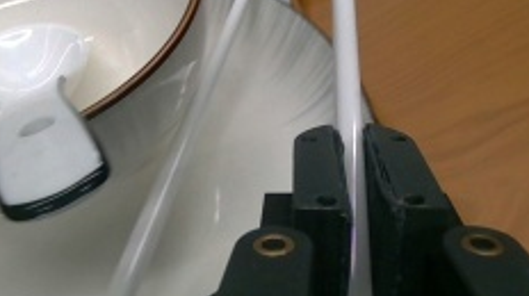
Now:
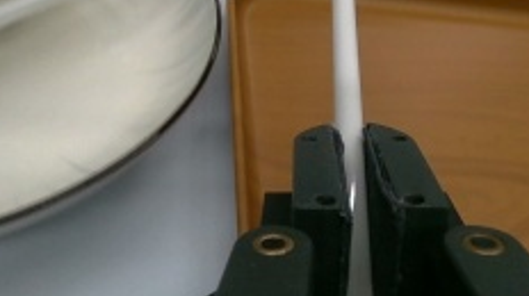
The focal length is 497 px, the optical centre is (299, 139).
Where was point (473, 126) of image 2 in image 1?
out of view
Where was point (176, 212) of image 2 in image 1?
hidden
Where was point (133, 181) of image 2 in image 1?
hidden
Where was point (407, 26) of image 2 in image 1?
out of view
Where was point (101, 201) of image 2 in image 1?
hidden
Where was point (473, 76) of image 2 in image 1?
[520, 0]
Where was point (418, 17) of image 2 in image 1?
out of view
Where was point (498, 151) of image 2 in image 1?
out of view
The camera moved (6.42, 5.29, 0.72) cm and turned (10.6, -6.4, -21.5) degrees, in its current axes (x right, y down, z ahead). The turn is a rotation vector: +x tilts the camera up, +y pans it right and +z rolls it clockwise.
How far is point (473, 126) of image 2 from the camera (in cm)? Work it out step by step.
Same point in image 1: out of view, so can't triangulate
Depth by eye ≈ 20.0 cm
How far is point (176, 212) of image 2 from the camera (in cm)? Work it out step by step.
Same point in image 1: hidden, so can't triangulate
Depth by eye ≈ 15.0 cm
